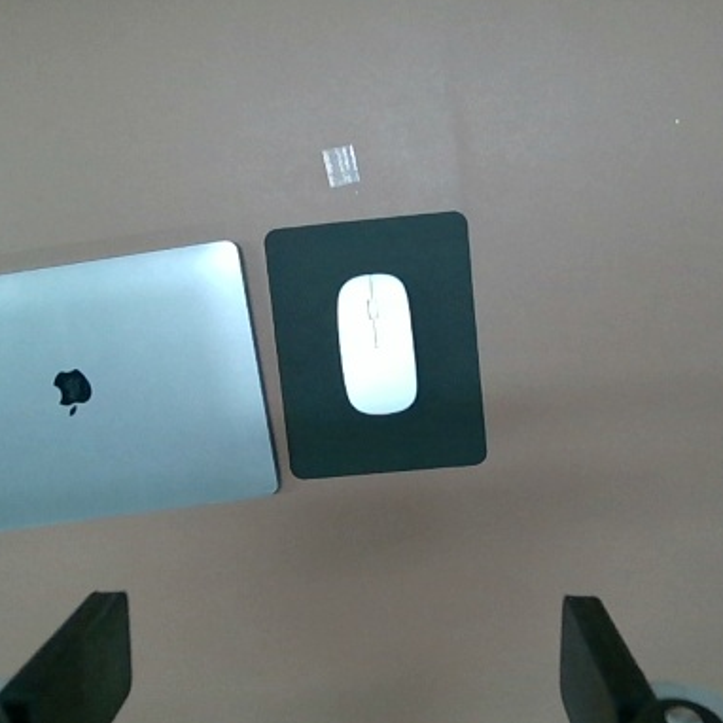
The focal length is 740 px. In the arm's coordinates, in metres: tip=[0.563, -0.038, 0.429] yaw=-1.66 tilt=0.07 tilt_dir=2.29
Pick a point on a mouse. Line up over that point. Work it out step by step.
Mouse: pixel (377, 343)
Going straight down, the gripper lands at: (406, 339)
Offset right in the image ≈ -0.024 m
Offset up in the image ≈ -0.003 m
Image right, in the arm's axes = (cos(yaw), sin(yaw)) = (cos(-1.66), sin(-1.66)) = (-0.089, -0.996)
Image up, in the arm's axes = (-sin(yaw), cos(yaw)) = (0.996, -0.089)
Move = offset right × image right + offset up × image up = -0.024 × (-0.089, -0.996) + (-0.003) × (0.996, -0.089) = (-0.001, 0.024) m
Target = tip + move = (0.563, -0.038) + (-0.001, 0.024) = (0.562, -0.014) m
Distance to move = √((-0.001)² + 0.024²) = 0.024 m
Lined up to begin with (within 0.02 m)? 0.024 ≥ 0.02, so no
